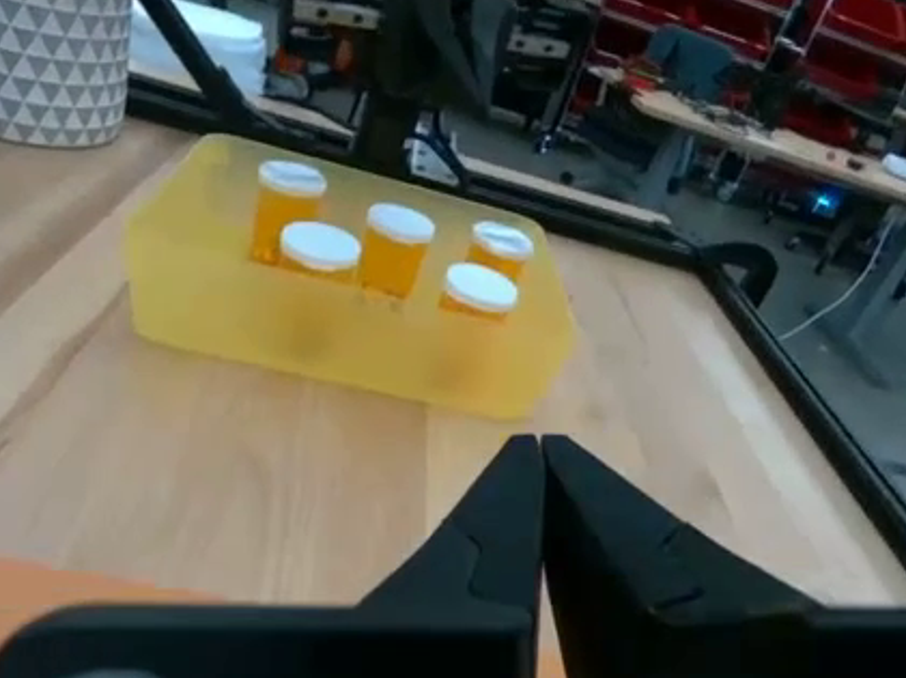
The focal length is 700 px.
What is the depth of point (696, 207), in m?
4.134
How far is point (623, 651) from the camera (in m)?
0.065
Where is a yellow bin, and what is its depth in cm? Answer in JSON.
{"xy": [218, 304], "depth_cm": 36.6}
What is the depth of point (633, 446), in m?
0.440
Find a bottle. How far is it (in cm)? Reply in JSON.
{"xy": [289, 179], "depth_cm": 45.7}
